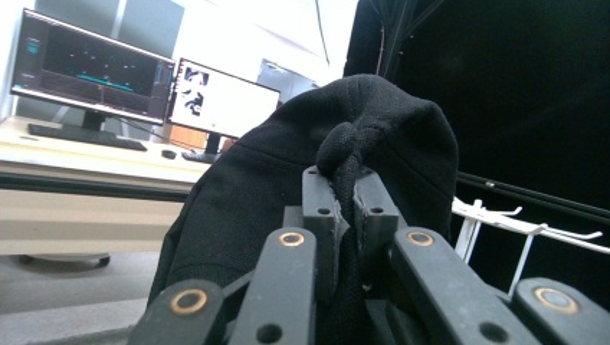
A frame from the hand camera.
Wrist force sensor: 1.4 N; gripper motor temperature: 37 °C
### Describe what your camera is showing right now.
A dark grey gripper is pinching a piece of black fabric, with a desk holding two computer monitors behind it on the left and a white rack against a dark backdrop on the right.

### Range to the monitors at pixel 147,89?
1.55 m

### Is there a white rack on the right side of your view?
Yes, part of a white rack with prongs shows on the right.

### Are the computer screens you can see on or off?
The screens are on.

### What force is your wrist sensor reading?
1.4 N

